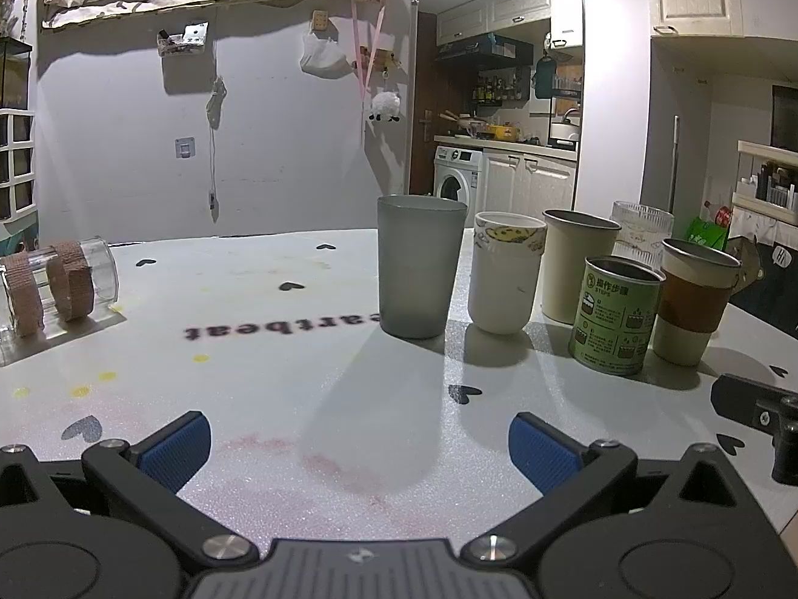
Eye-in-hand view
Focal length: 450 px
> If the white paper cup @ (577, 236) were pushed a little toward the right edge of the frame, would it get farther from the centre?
Yes
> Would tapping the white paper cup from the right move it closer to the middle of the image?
Yes
